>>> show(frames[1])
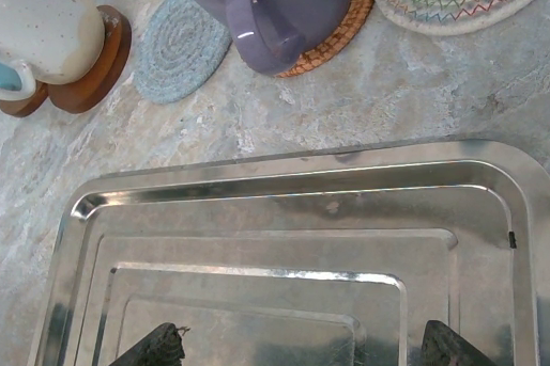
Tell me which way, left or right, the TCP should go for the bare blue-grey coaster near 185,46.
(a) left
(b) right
a
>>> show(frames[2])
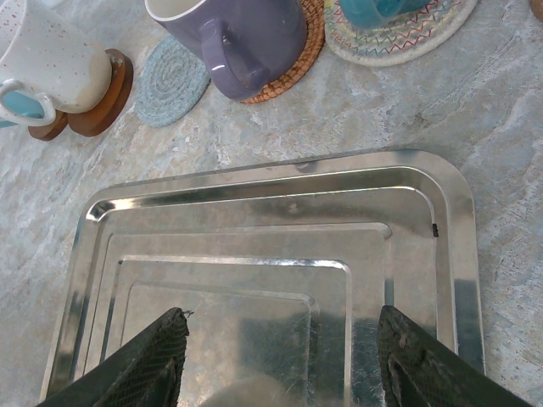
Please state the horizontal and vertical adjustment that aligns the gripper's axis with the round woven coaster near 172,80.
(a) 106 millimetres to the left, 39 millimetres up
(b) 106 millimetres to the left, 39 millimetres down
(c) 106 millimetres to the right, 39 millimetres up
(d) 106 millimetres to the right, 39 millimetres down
a
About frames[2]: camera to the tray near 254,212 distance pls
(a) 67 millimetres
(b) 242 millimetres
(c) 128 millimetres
b
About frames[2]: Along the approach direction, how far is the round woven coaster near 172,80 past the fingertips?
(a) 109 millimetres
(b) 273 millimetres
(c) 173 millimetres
b
